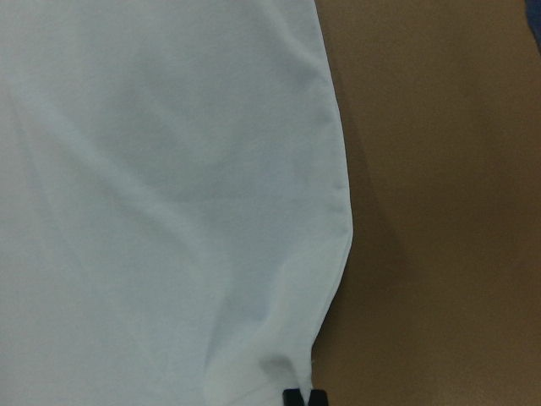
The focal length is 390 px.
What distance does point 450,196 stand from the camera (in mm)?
212

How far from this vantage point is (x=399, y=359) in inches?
8.45

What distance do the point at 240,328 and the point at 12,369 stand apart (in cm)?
15.1

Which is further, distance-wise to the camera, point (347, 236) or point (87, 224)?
point (87, 224)

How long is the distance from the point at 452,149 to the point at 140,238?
18.5 cm

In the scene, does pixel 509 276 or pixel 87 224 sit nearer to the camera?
pixel 509 276

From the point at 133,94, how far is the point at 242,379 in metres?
0.178

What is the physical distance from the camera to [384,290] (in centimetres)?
21.6

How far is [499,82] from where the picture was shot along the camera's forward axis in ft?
0.688

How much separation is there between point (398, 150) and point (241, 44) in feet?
0.358

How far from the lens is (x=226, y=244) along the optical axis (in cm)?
22.7

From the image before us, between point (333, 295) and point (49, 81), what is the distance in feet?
0.711

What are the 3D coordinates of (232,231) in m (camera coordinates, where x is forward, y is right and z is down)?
(0.227, -0.023, 0.017)

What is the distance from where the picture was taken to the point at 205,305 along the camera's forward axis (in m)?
0.228

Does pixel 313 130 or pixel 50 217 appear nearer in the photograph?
pixel 313 130

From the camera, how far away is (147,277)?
9.19 inches

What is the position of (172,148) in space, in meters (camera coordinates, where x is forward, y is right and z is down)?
(0.233, -0.059, -0.032)

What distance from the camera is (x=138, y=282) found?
0.769 feet

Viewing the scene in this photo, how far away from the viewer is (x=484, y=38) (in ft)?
0.692

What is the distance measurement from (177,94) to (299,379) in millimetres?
172

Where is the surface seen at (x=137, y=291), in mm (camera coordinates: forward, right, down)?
(234, -80, 54)
